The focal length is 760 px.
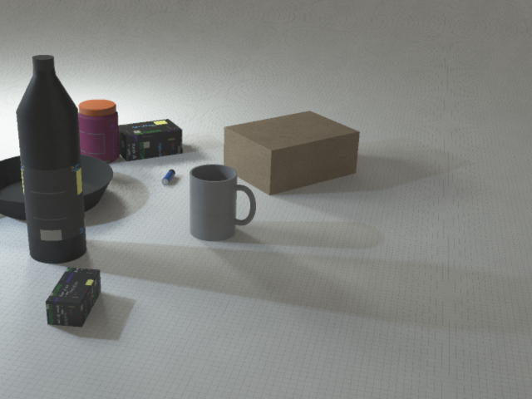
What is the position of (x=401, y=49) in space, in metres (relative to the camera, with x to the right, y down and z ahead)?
(0.471, -0.520, 2.639)

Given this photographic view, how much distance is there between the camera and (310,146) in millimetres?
1460

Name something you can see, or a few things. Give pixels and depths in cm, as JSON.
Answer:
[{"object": "mug", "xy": [215, 202], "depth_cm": 123.2}]

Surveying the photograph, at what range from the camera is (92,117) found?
1.509 metres

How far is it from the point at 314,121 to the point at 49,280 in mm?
675

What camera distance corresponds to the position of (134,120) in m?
1.814

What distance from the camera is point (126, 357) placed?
960 mm

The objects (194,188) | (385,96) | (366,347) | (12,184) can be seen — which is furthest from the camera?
(385,96)

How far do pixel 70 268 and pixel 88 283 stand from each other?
5.2 centimetres

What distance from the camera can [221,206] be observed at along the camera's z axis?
4.062ft

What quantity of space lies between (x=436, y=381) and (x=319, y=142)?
25.08 inches

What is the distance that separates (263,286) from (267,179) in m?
0.345

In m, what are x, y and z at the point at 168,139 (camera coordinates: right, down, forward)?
(-0.205, -0.127, 1.598)

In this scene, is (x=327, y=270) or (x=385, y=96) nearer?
(x=327, y=270)

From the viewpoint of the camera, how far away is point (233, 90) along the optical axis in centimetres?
209.0

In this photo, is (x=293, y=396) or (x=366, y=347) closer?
(x=293, y=396)

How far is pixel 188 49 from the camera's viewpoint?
2510mm

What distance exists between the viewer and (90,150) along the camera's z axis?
60.43 inches
